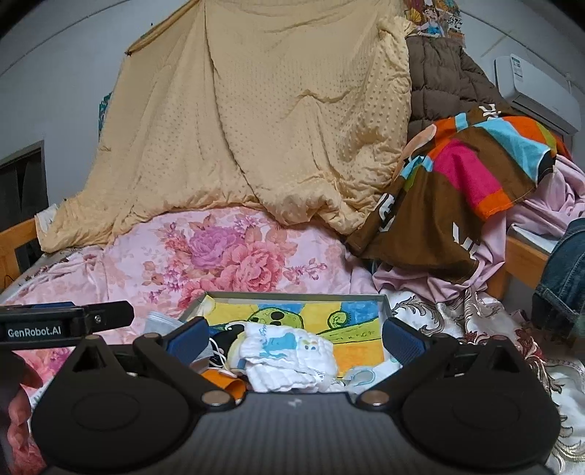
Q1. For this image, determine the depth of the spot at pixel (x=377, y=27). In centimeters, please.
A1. 62.9cm

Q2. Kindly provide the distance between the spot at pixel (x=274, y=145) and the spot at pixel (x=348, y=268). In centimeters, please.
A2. 46.5cm

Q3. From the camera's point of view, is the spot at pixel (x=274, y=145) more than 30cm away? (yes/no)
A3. yes

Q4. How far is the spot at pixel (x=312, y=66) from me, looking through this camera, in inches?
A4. 32.8in

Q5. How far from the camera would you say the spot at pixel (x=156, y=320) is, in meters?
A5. 0.297m

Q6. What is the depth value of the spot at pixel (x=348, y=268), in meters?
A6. 0.602m

